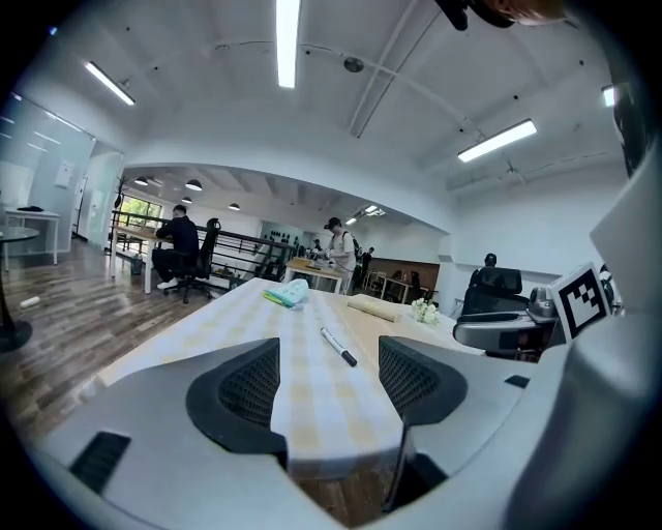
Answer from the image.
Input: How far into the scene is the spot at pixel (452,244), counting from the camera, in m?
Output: ~3.301m
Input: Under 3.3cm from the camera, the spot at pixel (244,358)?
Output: no
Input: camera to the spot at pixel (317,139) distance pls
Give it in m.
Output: ~2.629m
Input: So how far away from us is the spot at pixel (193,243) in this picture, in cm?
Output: ~175.7cm
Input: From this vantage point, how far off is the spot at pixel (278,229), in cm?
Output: ~498.8cm
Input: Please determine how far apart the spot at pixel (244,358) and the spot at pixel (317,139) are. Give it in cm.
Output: ~361.6cm
